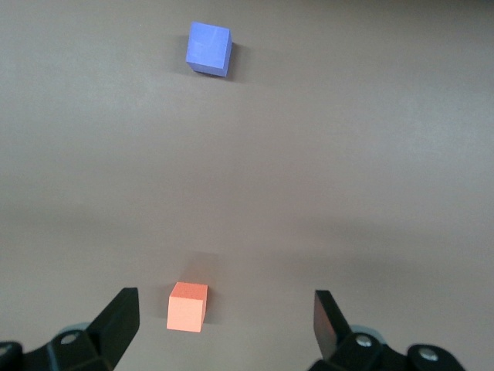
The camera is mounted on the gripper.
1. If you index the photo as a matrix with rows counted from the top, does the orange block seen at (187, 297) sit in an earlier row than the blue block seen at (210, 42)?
no
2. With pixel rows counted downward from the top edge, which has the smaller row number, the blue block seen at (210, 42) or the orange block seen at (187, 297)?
the blue block
